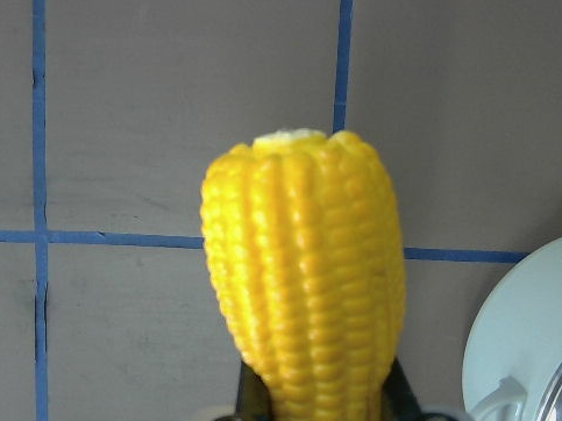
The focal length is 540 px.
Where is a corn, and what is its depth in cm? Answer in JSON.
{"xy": [301, 233], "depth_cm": 12.4}
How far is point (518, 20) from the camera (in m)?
0.426
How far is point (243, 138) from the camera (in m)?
0.436
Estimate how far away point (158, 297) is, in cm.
45.3
